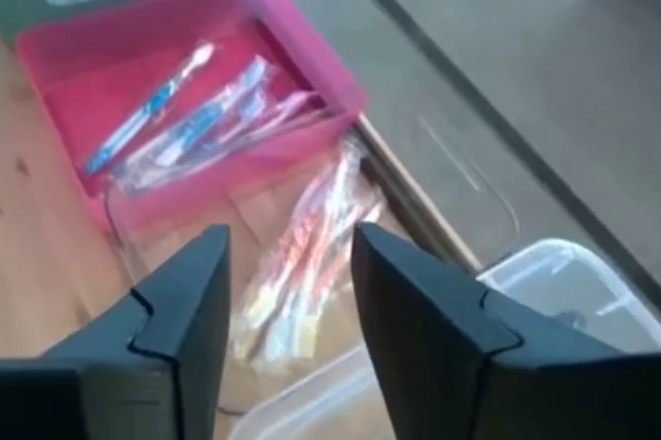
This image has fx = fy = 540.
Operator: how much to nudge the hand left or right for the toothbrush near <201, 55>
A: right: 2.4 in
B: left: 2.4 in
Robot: B
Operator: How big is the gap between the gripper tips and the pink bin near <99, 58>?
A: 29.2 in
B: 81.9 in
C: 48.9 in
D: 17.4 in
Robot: D
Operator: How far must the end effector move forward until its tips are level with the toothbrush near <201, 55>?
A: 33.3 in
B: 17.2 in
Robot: B
